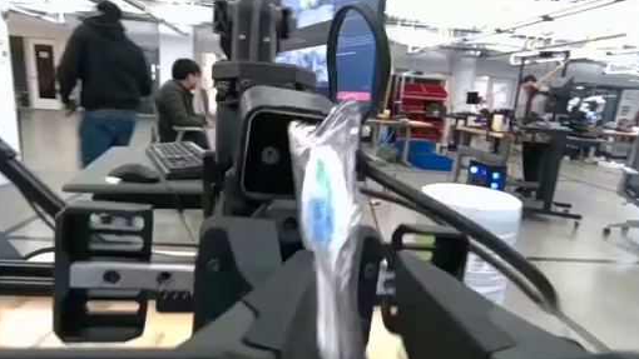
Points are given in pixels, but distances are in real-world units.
The direct distance between pixel <424, 136> and pixel <604, 257> works out to 9.7 ft.
The 3D distance between pixel <513, 63> and pixel <623, 58> comes to 4.3 ft.
In camera coordinates, pixel <307, 325> has a depth of 0.3 ft.
The range from the camera to pixel <424, 136> is 19.0 ft.
Pixel <534, 247> lies at a distance from pixel <407, 5> of about 11.2 ft.
